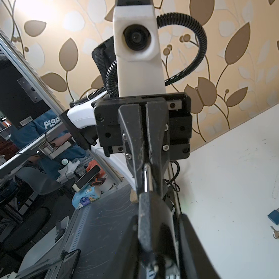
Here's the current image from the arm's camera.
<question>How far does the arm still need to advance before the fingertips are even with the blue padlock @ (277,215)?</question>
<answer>About 0.205 m.</answer>
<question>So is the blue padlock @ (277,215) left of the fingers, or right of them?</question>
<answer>Right.</answer>
